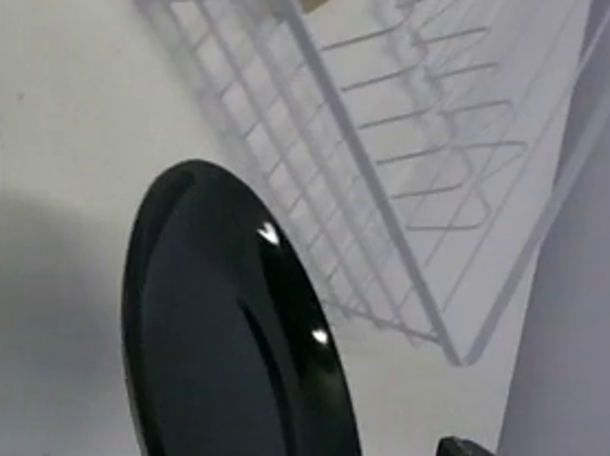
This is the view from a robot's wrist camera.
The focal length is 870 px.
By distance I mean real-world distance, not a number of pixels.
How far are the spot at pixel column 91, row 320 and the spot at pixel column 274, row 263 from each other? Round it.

Straight line: 7 inches.

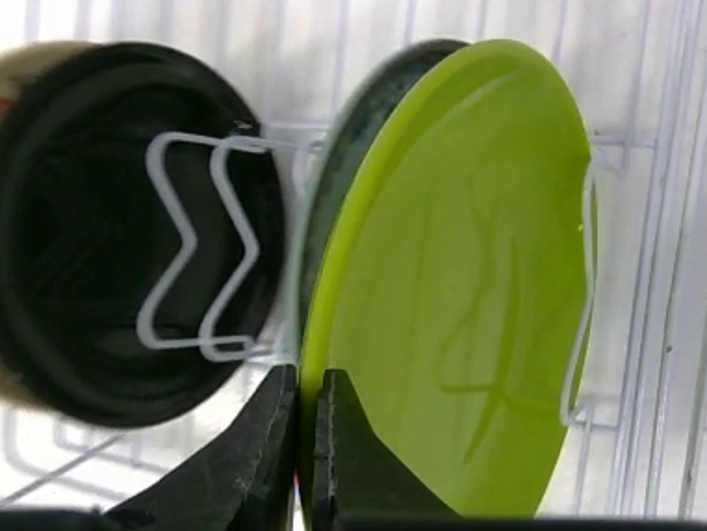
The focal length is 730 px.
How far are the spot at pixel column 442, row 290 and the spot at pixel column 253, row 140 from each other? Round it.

Straight line: 6 inches.

